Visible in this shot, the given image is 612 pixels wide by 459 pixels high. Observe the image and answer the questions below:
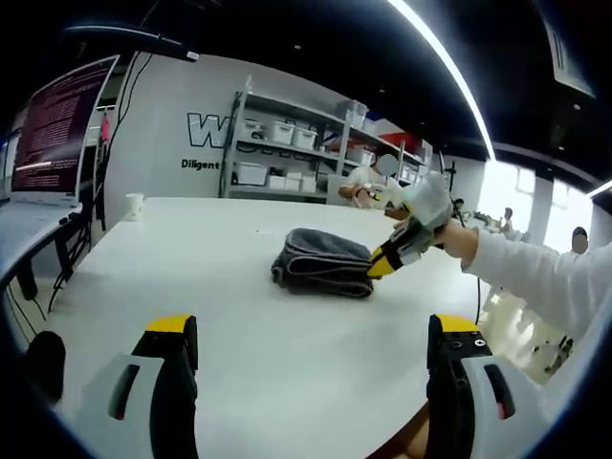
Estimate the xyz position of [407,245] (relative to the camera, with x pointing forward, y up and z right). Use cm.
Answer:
(30.2, -2.6, 16.0)

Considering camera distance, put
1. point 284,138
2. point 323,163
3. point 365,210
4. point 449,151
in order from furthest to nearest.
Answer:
point 449,151 > point 323,163 > point 284,138 > point 365,210

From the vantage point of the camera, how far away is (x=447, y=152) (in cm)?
503.1

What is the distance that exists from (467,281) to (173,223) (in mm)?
942

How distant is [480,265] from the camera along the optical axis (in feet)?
0.848

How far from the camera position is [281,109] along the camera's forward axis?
2.394 m

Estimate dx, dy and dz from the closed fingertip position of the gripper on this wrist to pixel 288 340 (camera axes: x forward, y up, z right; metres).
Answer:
(0.101, -0.089, -0.024)

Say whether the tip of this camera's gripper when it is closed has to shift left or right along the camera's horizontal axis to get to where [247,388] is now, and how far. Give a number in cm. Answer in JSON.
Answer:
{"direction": "left", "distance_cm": 5.8}

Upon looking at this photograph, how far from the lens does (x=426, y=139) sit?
4.587 metres

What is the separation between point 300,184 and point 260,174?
0.637 meters

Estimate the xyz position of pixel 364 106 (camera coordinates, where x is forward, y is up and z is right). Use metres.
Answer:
(2.777, 1.995, 0.900)

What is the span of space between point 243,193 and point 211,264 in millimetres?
2509

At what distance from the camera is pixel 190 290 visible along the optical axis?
0.902ft

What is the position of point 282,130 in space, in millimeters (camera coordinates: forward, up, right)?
(2131, 1139, -311)

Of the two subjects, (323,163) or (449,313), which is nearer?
(449,313)

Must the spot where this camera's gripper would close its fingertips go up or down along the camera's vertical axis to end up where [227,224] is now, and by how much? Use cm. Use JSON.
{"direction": "up", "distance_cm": 6.7}

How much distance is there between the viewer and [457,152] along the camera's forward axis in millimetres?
4725

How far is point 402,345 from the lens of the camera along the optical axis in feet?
0.757

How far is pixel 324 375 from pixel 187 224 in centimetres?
58.7

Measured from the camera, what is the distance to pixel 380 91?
282.6 centimetres

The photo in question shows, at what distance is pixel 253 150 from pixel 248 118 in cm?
48.9

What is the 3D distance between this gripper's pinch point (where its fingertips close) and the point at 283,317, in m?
0.166

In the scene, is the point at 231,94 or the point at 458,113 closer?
the point at 231,94

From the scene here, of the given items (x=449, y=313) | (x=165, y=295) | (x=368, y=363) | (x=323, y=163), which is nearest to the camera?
(x=368, y=363)

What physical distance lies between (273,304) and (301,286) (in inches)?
3.09

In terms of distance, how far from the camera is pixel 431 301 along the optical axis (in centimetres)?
35.1

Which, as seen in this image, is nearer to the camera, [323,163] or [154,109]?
[154,109]
